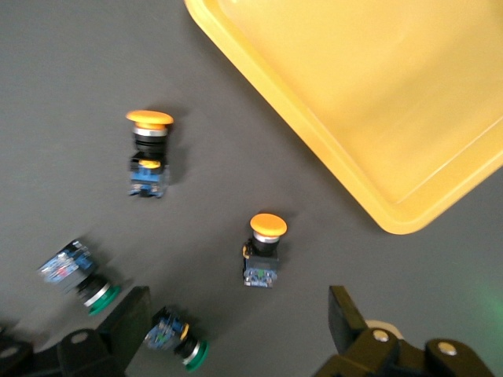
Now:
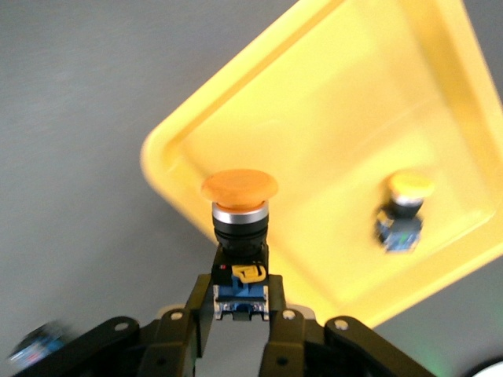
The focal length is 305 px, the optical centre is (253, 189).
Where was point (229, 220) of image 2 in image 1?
moved
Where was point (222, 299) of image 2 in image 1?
moved
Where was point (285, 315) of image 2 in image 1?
on the gripper
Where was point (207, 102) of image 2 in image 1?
out of view
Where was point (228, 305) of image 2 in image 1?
moved
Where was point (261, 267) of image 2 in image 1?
moved
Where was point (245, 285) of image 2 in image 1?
moved
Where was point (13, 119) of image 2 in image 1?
out of view
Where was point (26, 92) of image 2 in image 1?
out of view
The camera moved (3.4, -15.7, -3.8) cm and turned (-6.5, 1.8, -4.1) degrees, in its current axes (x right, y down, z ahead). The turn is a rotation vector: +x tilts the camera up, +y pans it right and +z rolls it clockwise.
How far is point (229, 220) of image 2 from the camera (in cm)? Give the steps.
Same point in image 1: it moved, so can't triangulate
Depth by eye ≈ 14.5 cm
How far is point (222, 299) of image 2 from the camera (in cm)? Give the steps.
Same point in image 1: it moved, so can't triangulate
Depth by eye ≈ 14.1 cm
